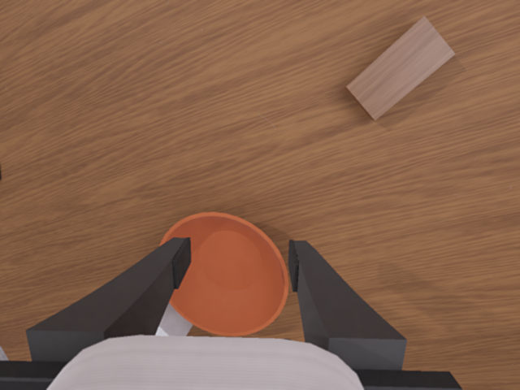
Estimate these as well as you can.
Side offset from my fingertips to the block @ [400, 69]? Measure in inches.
3.8in to the right

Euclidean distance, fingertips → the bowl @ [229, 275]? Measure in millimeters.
113mm

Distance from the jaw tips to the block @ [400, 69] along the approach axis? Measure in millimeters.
50mm

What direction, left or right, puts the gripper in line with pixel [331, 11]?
Right

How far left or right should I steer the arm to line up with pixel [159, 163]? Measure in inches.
3.0in to the left

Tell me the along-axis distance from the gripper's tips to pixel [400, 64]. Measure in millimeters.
50mm

